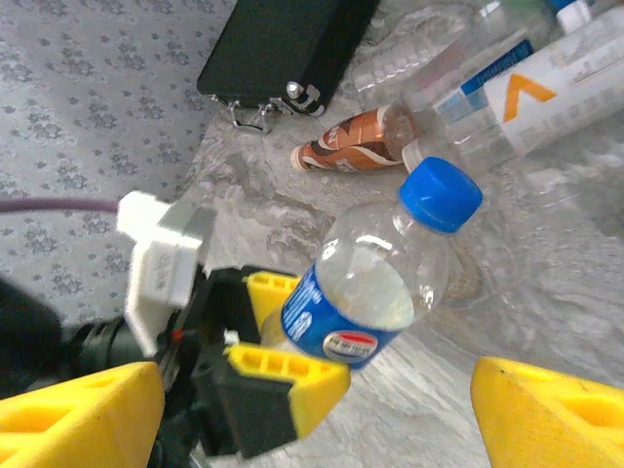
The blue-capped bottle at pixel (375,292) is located 3 inches from the end effector's fingertips.
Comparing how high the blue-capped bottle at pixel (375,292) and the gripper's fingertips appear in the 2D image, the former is higher.
